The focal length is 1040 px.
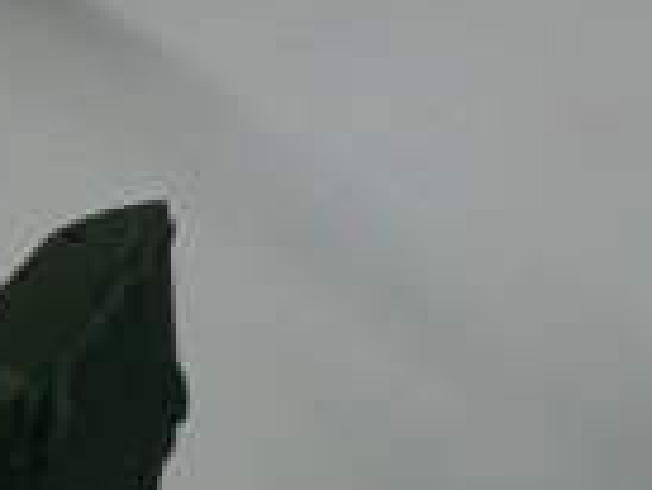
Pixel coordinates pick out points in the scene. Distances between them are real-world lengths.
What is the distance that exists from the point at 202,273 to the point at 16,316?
0.467 feet

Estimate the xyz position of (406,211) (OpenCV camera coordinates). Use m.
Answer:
(0.018, -0.007, 0.224)

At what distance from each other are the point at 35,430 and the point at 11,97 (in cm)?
21.4

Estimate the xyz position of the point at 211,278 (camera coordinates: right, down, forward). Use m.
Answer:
(-0.023, 0.007, 0.222)

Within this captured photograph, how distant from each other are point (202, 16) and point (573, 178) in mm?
113

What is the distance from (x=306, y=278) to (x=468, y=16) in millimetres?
88

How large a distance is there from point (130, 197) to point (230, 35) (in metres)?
0.057

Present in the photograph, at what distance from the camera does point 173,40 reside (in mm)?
273

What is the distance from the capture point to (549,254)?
21.1 centimetres

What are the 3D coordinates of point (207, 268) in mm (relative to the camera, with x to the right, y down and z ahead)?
(-25, 5, 224)

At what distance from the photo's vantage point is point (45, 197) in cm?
24.5

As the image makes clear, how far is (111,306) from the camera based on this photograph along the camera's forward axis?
0.273 ft

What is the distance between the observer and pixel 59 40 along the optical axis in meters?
0.281

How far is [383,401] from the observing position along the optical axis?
0.645 ft

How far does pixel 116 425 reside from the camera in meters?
0.083

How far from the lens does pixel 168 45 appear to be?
0.272 metres

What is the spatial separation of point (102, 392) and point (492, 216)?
0.150m

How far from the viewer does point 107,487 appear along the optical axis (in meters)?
0.081
